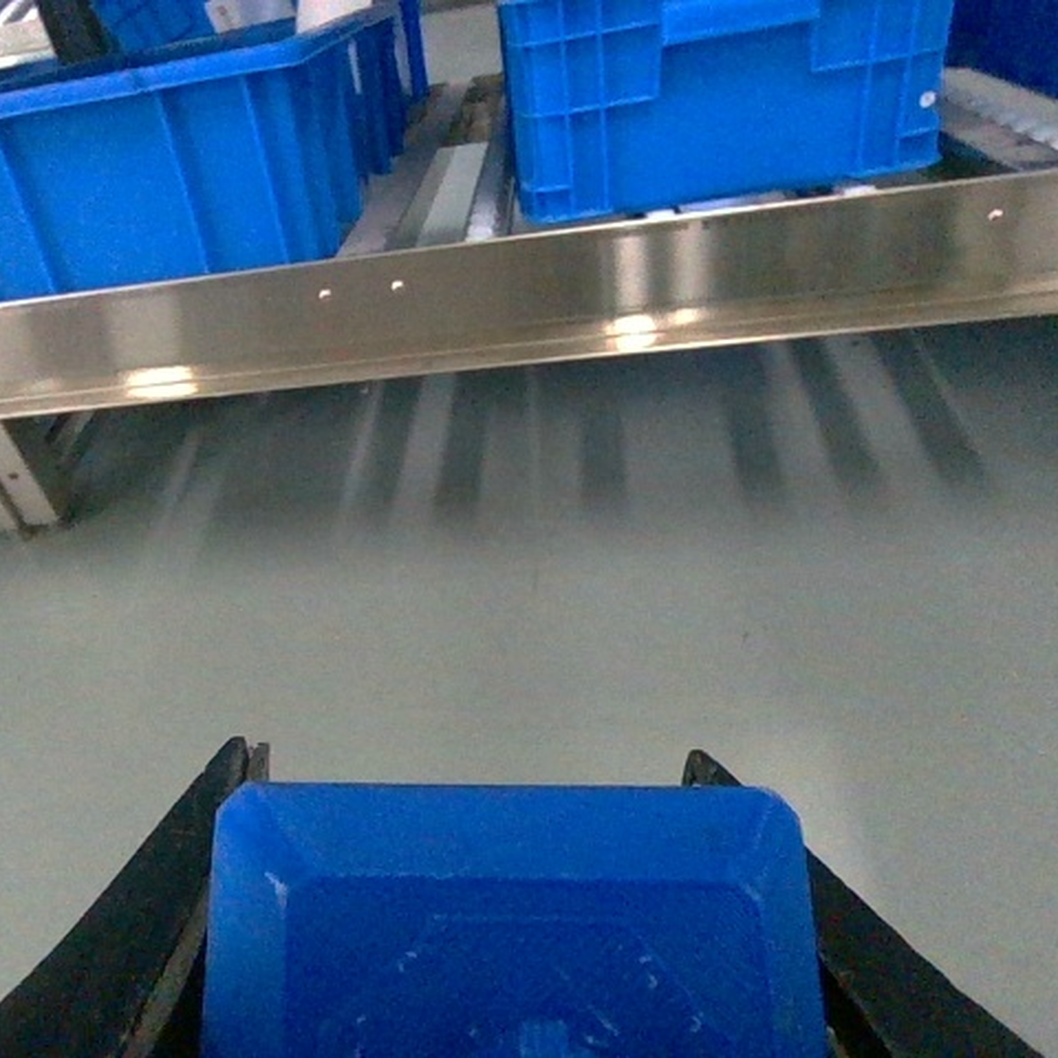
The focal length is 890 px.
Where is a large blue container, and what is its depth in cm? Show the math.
Position in the image: (651, 104)
Endpoints: (512, 110), (935, 110)
Span in pixels = 935 - 512 = 423 px
Actual span: about 31.3 cm
Depth = focal length * actual span / span in pixels = 890 * 31.3 / 423 = 65.9 cm
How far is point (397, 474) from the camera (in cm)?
110.1
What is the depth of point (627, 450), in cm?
105.0
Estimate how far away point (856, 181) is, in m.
0.694
